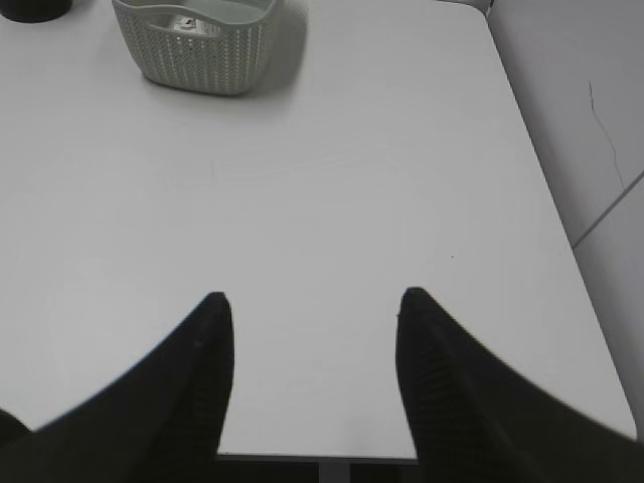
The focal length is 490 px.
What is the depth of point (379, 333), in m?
0.36
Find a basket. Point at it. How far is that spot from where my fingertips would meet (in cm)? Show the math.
Where the fingertips would meet: pixel (319, 326), depth ≈ 12.1 cm
Basket: pixel (204, 45), depth ≈ 44.5 cm
Forward = object depth − fingertip depth = 44.5 − 12.1 = 32.4 cm
Right of the fingertips ≈ -10.6 cm
Down from the fingertips ≈ -18.4 cm
Straight-line distance = √(forward² + right² + down²) = √(32.4² + (-10.6)² + (-18.4)²) = 38.7 cm
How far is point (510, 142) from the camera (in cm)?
51.2
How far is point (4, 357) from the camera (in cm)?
32.3
